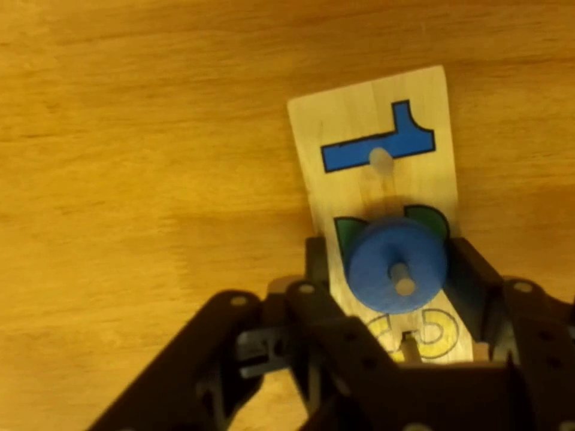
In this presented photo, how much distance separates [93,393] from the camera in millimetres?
207

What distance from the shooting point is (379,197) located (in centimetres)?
16.3

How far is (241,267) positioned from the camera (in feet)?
0.59

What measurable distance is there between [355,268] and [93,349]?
12.3 cm

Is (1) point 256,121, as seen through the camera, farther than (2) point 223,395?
Yes

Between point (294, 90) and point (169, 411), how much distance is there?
0.11 meters

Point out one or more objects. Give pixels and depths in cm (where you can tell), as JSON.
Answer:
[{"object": "pale board", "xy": [341, 114], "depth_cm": 15.4}, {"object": "blue ring", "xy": [368, 257]}, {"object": "table", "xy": [108, 180], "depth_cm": 17.0}]

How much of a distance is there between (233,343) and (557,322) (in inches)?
2.97

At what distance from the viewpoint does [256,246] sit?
6.96 inches

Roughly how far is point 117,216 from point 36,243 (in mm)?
35

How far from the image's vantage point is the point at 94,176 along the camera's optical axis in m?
0.17

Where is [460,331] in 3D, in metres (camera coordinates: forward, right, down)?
(0.176, 0.071, 0.048)

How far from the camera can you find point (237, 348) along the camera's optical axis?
0.11m

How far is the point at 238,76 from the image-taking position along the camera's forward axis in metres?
0.15

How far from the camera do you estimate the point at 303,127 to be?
6.17 inches

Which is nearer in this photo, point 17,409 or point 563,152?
point 563,152

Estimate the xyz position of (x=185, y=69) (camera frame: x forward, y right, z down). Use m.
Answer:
(0.155, -0.035, -0.050)

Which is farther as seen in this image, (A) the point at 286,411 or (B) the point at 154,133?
(A) the point at 286,411
